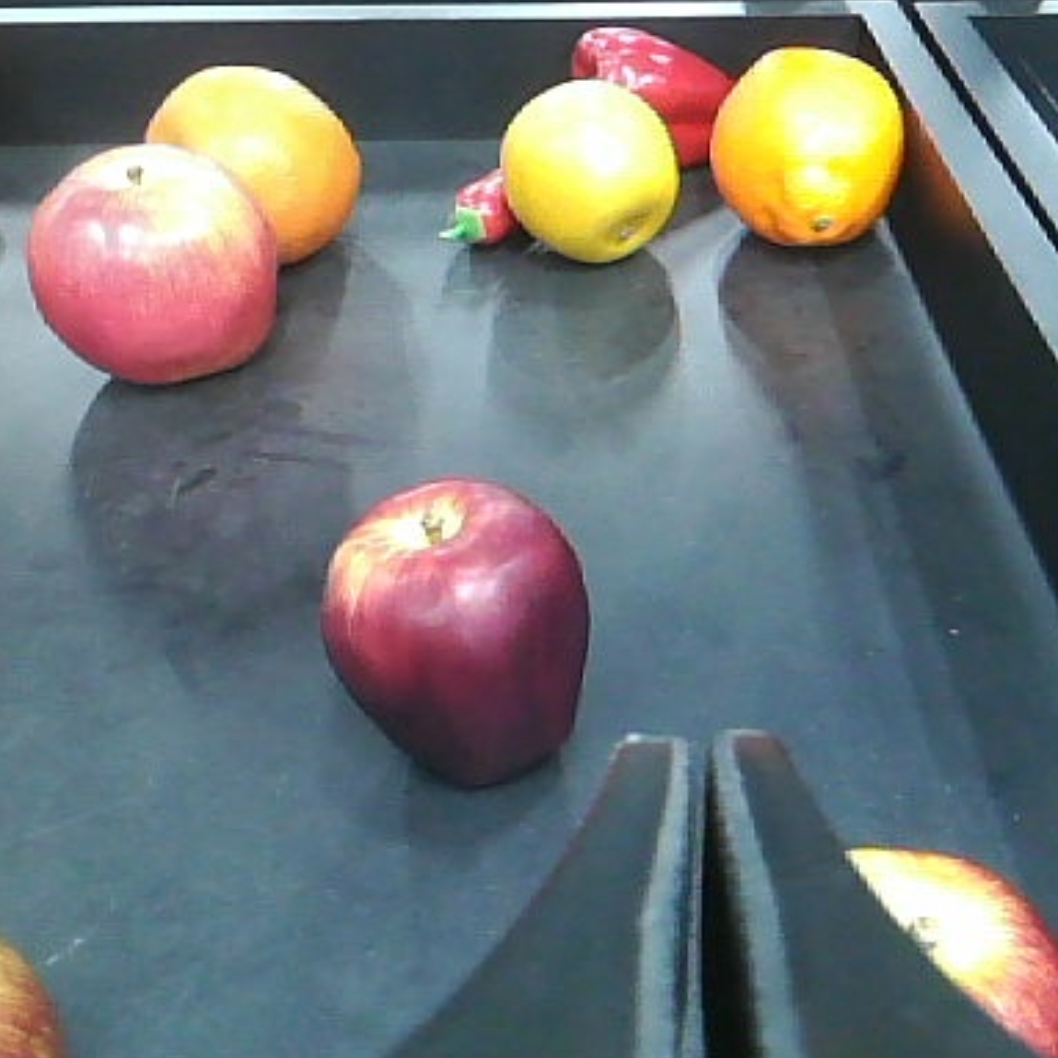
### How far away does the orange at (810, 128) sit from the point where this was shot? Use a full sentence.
The distance between the lens and the orange at (810, 128) is 62.8 cm.

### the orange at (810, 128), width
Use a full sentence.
The estimated width of the orange at (810, 128) is 9.1 cm.

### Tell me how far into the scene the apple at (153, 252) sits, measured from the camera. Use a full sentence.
The camera sees the apple at (153, 252) at a depth of 52.6 cm.

